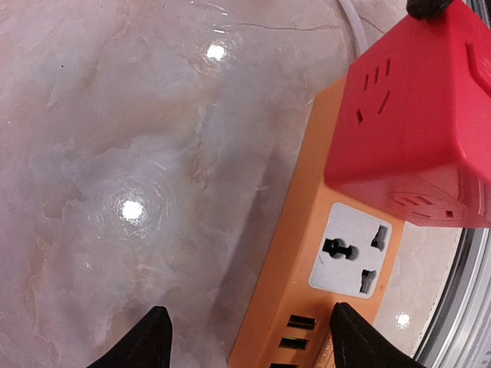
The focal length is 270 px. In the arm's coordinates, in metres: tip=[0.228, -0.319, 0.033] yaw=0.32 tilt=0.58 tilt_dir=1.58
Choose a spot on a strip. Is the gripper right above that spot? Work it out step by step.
Strip: pixel (307, 254)
Going straight down, the gripper lands at: (238, 298)
Error right in the picture ≈ 0.021 m
Error up in the picture ≈ 0.025 m
Picture right, in the arm's axes = (cos(yaw), sin(yaw)) = (cos(0.32), sin(0.32)) = (0.949, 0.315)
Picture up, in the arm's axes = (-sin(yaw), cos(yaw)) = (-0.315, 0.949)
Move = error right * picture right + error up * picture up = 0.021 * (0.949, 0.315) + 0.025 * (-0.315, 0.949) = (0.012, 0.030) m
Goal = tip + move = (0.228, -0.319) + (0.012, 0.030) = (0.240, -0.289) m
Distance to move = sqrt(0.012^2 + 0.030^2) = 0.032 m
Lined up (within 0.02 m)? 0.032 >= 0.02, so no
